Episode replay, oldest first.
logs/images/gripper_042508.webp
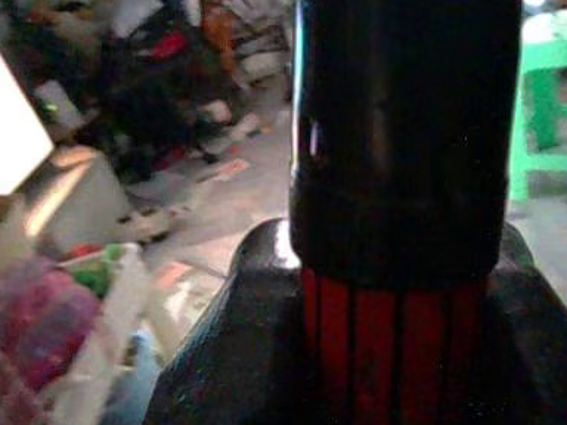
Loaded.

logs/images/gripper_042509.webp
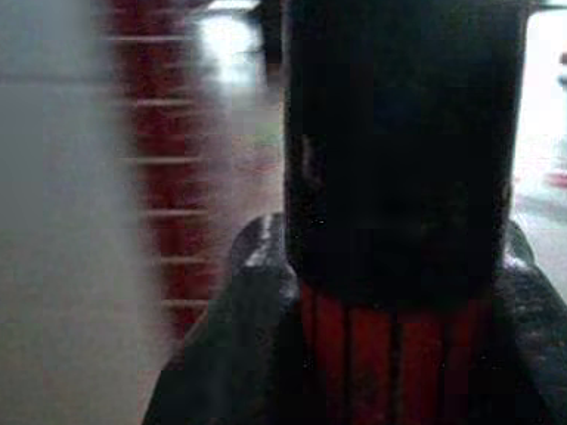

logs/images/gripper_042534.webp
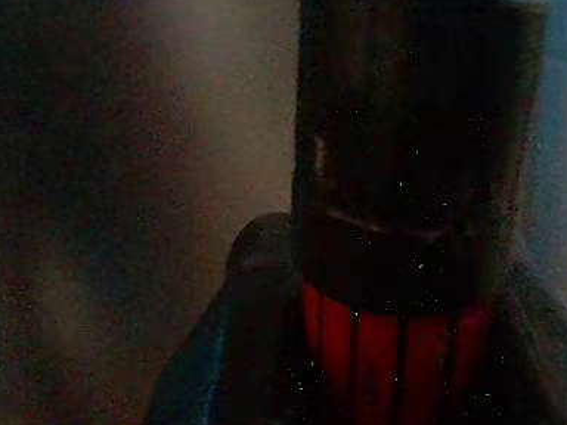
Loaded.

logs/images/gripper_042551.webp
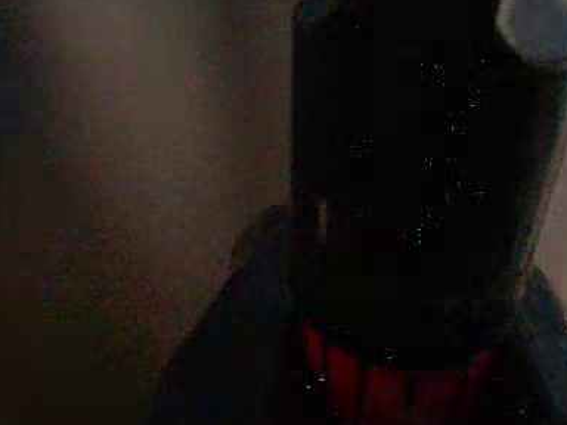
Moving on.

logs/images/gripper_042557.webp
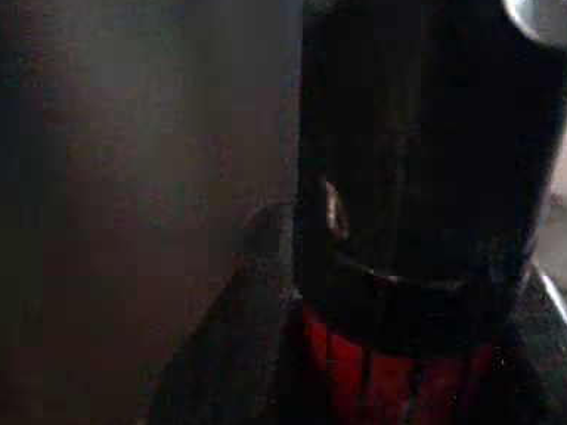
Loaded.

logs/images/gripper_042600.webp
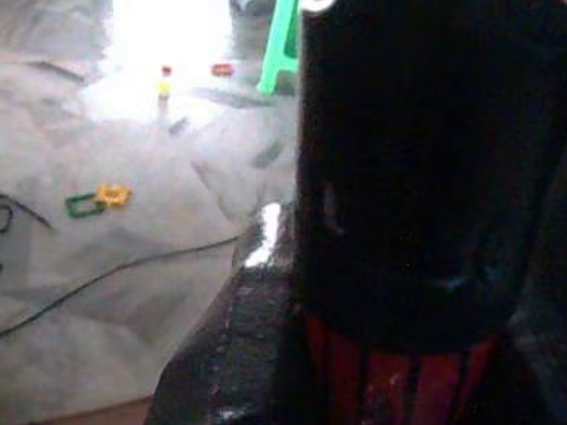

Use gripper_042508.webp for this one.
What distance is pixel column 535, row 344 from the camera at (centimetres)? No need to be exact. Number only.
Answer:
6
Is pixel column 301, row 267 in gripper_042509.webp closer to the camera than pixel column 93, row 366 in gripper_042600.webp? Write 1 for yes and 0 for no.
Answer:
1
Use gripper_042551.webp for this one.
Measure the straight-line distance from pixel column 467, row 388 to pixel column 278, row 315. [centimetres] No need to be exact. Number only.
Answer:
2
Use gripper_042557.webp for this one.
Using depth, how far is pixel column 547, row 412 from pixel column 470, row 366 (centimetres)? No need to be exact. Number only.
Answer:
1
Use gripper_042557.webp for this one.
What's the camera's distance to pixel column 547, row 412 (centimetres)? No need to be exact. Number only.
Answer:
6
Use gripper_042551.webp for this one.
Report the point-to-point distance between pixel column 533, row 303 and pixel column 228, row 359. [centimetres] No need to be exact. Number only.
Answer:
3
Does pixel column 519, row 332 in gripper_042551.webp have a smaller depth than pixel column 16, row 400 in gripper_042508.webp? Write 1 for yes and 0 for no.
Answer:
1
